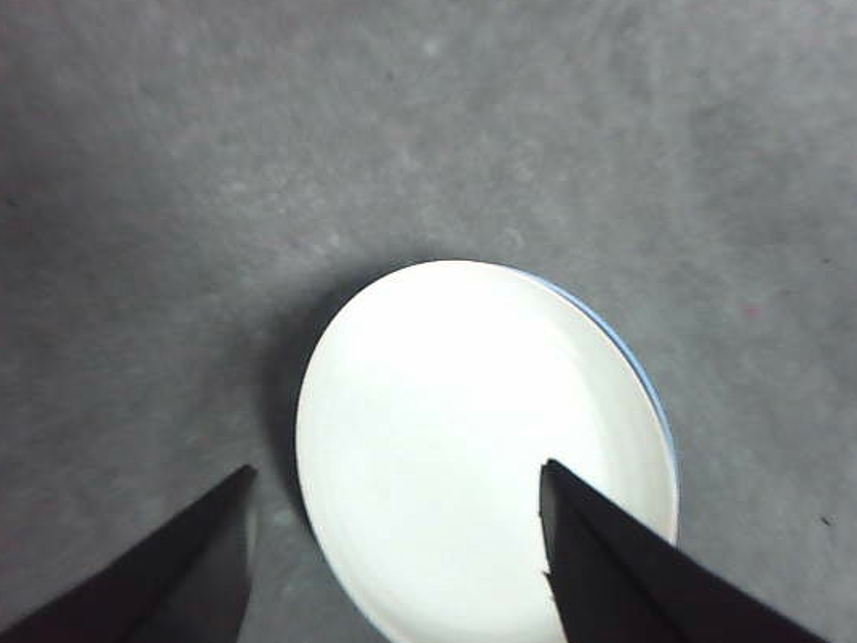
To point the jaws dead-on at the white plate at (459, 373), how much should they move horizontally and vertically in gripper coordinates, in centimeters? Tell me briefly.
Move 3.0 centimeters right and 9.6 centimeters down.
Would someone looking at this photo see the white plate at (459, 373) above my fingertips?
Yes.
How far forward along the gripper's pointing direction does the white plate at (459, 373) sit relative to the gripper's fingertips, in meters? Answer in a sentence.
The gripper's remaining advance to be level with the white plate at (459, 373) is 0.245 meters.
